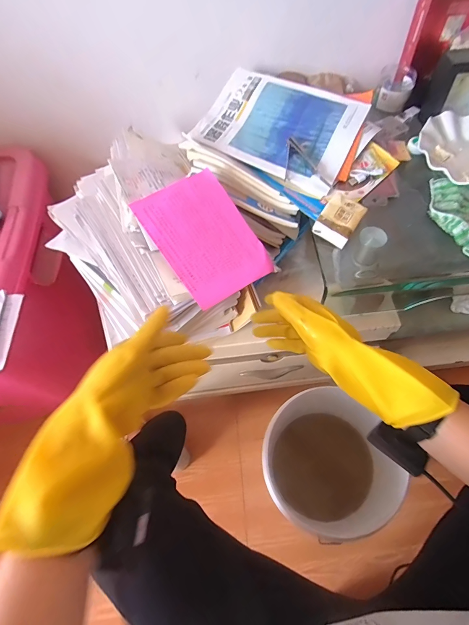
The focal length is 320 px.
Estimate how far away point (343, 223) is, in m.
0.45
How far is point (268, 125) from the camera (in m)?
0.54
